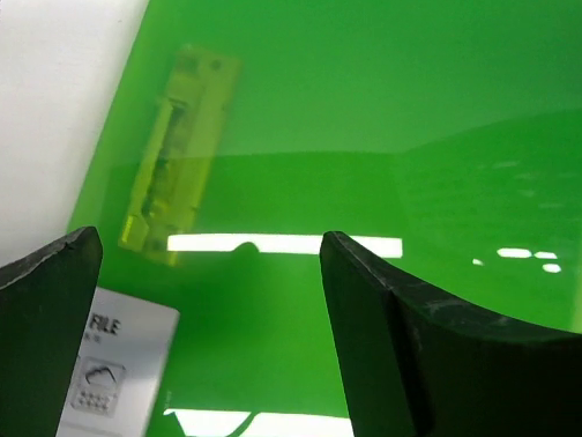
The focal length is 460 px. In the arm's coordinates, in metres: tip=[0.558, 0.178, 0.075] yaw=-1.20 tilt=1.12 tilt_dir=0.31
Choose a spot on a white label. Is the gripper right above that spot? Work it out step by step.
White label: pixel (112, 382)
Going straight down, the gripper lands at: (199, 253)
Gap right in the picture ≈ -0.034 m
Gap up in the picture ≈ -0.051 m
Picture right, in the arm's axes = (cos(yaw), sin(yaw)) = (cos(-1.20), sin(-1.20)) = (0.362, -0.932)
Picture up, in the arm's axes = (-sin(yaw), cos(yaw)) = (0.932, 0.362)
Move = gap right × picture right + gap up × picture up = -0.034 × (0.362, -0.932) + (-0.051) × (0.932, 0.362) = (-0.060, 0.013) m
New position = tip + move = (0.558, 0.178) + (-0.060, 0.013) = (0.498, 0.191) m
Distance to move = √((-0.060)² + 0.013²) = 0.061 m
Lined up (within 0.02 m)? 0.061 ≥ 0.02, so no
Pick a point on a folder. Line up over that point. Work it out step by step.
Folder: pixel (360, 81)
Going straight down, the gripper lands at: (199, 253)
Gap right in the picture ≈ 0.075 m
Gap up in the picture ≈ 0.083 m
Picture right, in the arm's axes = (cos(yaw), sin(yaw)) = (cos(-1.20), sin(-1.20)) = (0.362, -0.932)
Picture up, in the arm's axes = (-sin(yaw), cos(yaw)) = (0.932, 0.362)
Move = gap right × picture right + gap up × picture up = 0.075 × (0.362, -0.932) + 0.083 × (0.932, 0.362) = (0.105, -0.040) m
New position = tip + move = (0.558, 0.178) + (0.105, -0.040) = (0.663, 0.138) m
Distance to move = √(0.105² + (-0.040)²) = 0.112 m
Lined up before the move (within 0.02 m)? 0.112 ≥ 0.02, so no
